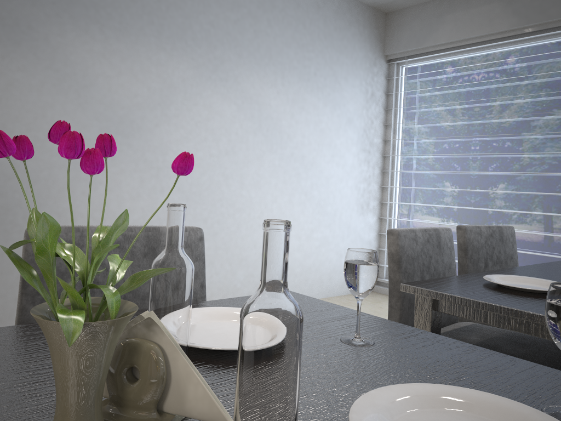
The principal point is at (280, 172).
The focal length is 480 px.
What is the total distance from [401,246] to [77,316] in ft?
3.84

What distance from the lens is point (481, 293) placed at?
3.86ft

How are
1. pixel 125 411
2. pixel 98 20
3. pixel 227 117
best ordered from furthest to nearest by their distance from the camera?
pixel 227 117 → pixel 98 20 → pixel 125 411

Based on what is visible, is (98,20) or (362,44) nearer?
(98,20)

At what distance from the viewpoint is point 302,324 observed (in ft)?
1.27

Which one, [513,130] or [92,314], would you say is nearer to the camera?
[92,314]

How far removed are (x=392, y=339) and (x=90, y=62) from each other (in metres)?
2.42

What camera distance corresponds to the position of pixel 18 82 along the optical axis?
243 centimetres

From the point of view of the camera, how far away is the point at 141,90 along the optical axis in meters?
2.86

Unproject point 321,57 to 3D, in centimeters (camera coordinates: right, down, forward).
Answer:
(32, -91, 385)

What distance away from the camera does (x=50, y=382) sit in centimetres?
53

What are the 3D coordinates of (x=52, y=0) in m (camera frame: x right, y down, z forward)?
(-1.19, -0.90, 2.53)

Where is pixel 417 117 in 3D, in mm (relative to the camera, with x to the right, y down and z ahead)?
(1207, -486, 4259)

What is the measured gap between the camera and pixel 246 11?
336cm

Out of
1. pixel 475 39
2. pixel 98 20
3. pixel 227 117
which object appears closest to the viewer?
pixel 98 20

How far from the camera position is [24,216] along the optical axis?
8.05 feet

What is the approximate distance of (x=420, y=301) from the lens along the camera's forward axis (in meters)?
1.23

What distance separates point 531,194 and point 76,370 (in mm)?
3683

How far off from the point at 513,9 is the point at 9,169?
3.44 meters

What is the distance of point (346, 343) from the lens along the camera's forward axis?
0.72 metres

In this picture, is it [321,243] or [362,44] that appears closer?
[321,243]

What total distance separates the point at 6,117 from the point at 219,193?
52.4 inches

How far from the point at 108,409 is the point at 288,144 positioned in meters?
3.22
